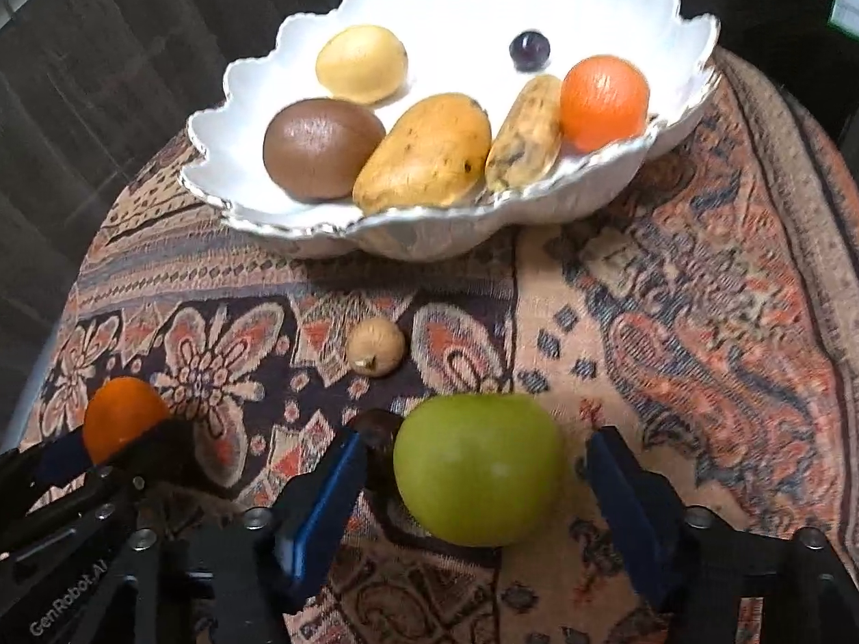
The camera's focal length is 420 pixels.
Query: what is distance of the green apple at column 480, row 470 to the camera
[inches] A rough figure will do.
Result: 4in.
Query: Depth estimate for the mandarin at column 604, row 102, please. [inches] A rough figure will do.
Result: 6in.
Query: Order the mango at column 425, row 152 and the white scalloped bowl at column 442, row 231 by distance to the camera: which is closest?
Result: The white scalloped bowl.
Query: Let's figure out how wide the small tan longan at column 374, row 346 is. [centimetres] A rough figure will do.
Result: 2cm.
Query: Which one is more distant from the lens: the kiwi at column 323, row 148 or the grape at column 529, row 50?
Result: The grape.
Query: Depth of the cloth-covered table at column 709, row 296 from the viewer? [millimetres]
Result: 151mm.
